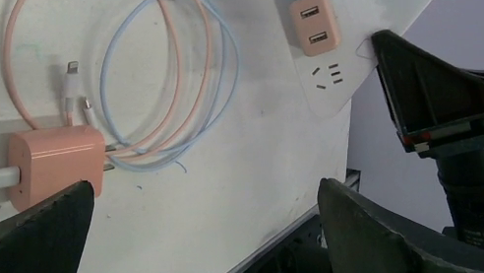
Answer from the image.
**Question:** Could the gripper sweep through the whole right half of the photo and hit the socket @ x=369, y=1? Format: JSON
**Answer:** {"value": "yes"}

**Question:** Compared with panning right, does panning the camera left carry less or more chance of the socket @ x=369, y=1 blocking the middle of the view? Format: JSON
**Answer:** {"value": "less"}

**Question:** Which of the loose pink charger @ x=55, y=164 or the socket @ x=369, y=1 would a ball rolled straight from the camera at constant speed hit first, if aimed at each in turn? Format: JSON
**Answer:** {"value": "the loose pink charger"}

**Question:** Someone who gets it right says the loose pink charger @ x=55, y=164 is on which side of the gripper in the camera view, left or right? Format: JSON
**Answer:** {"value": "left"}

**Question:** With y growing downward, would a filter keeping objects whose y is greater than the y of the socket @ x=369, y=1 keep the loose pink charger @ x=55, y=164? Format: JSON
**Answer:** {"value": "yes"}

**Question:** Is the gripper's left side, from the camera's view, the side facing the loose pink charger @ x=55, y=164? Format: JSON
**Answer:** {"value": "yes"}

